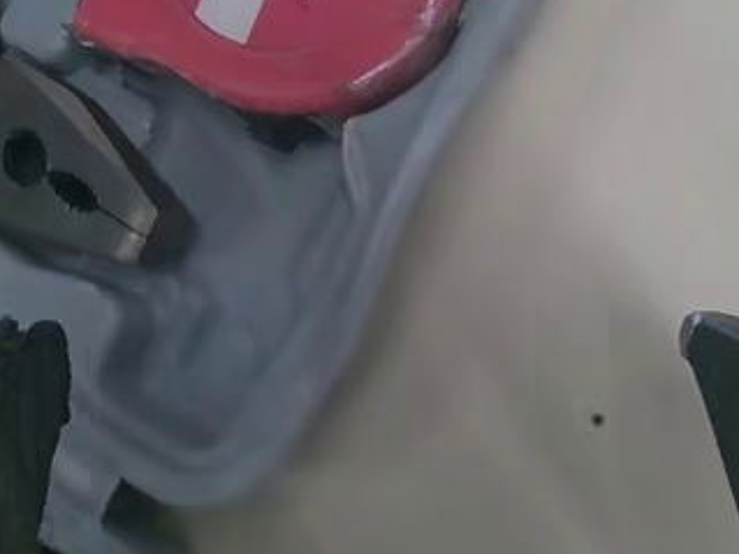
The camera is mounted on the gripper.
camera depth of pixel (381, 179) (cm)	12.5
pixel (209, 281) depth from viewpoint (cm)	14.0
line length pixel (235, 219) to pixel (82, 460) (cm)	4.3
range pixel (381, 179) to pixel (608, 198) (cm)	3.2
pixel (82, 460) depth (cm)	13.3
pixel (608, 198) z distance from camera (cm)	12.8
